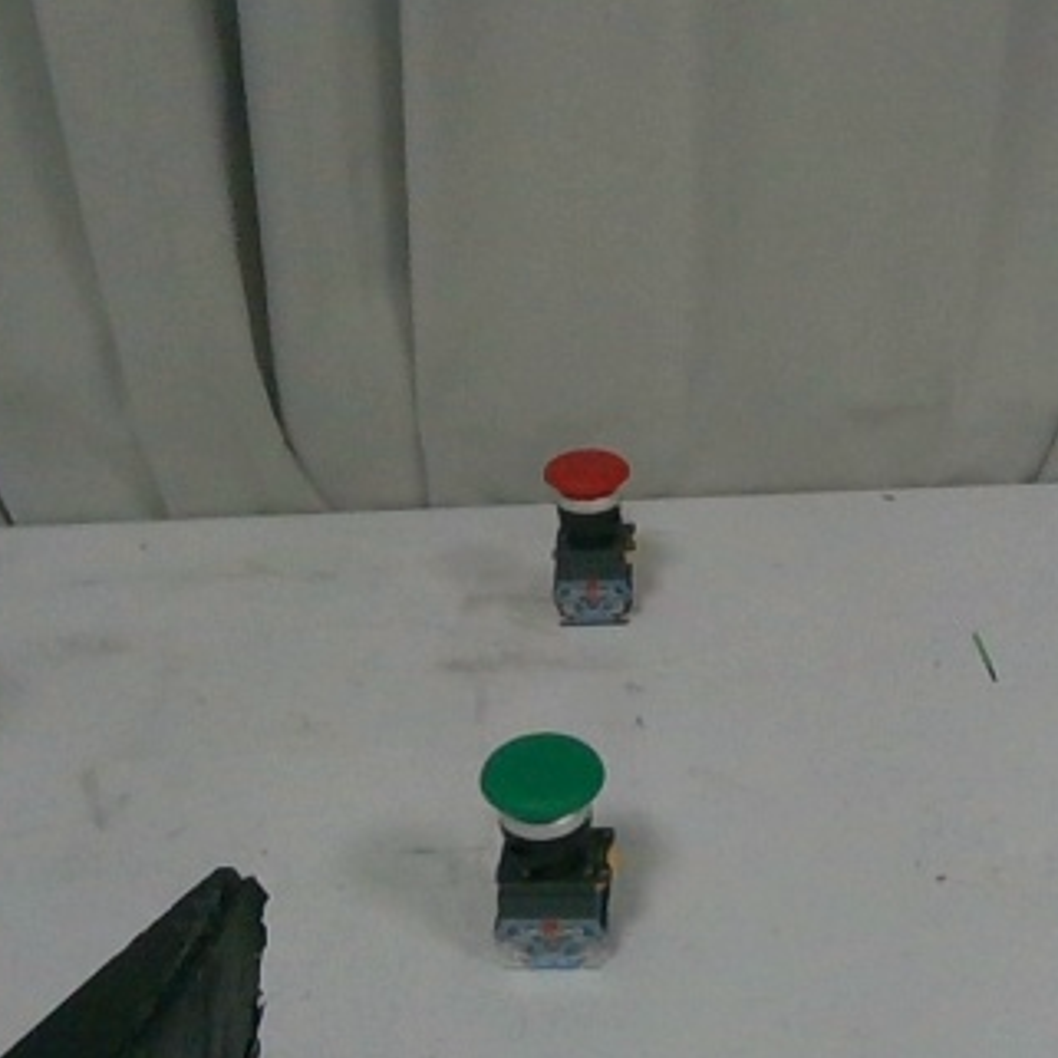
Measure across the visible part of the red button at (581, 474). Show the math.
Real size ≈ 3.7 cm
Endpoints: (545, 474), (627, 474)
Apparent size = 627 - 545 = 82 px
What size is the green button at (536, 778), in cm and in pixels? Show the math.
Real size ≈ 3.6 cm
Endpoints: (485, 796), (597, 758)
Apparent size = √((597 - 485)² + (796 - 758)²) = 118 px
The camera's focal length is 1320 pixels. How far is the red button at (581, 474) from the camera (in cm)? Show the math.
Distance = focal length × real size / apparent size = 1320 × 3.7 / 82 = 59.6 cm
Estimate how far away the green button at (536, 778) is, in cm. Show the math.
Distance = focal length × real size / apparent size = 1320 × 3.6 / 118 = 40.3 cm
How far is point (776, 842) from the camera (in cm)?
48.6
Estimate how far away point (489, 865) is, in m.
0.478
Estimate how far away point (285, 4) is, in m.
0.547
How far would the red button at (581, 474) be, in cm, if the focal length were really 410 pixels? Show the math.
Distance = focal length × real size / apparent size = 410 × 3.7 / 82 = 18.5 cm
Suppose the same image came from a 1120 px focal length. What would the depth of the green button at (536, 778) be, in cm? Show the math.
Distance = focal length × real size / apparent size = 1120 × 3.6 / 118 = 34.2 cm
